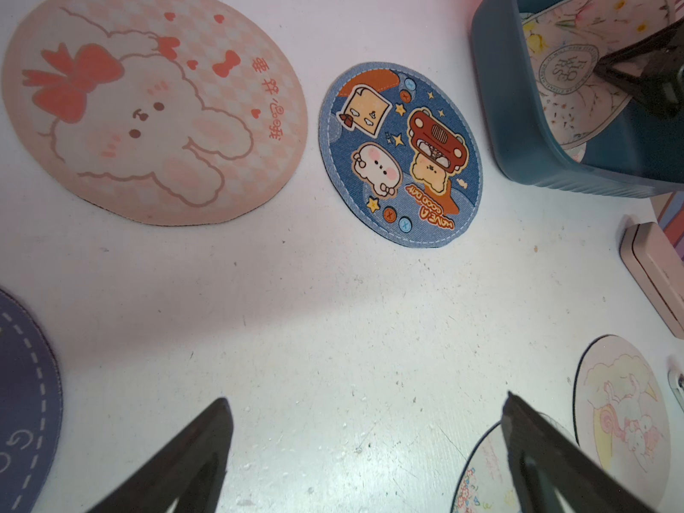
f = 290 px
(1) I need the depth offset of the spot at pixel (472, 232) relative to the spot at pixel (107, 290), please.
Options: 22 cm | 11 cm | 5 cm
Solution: 11 cm
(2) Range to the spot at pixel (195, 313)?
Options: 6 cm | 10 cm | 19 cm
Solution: 19 cm
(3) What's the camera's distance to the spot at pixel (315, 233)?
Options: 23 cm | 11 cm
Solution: 23 cm
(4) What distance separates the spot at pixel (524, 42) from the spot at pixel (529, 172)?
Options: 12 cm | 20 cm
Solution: 12 cm
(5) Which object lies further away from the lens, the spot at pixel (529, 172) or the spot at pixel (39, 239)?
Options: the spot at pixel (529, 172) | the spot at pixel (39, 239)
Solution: the spot at pixel (529, 172)
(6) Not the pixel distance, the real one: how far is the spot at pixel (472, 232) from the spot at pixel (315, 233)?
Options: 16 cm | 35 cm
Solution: 16 cm
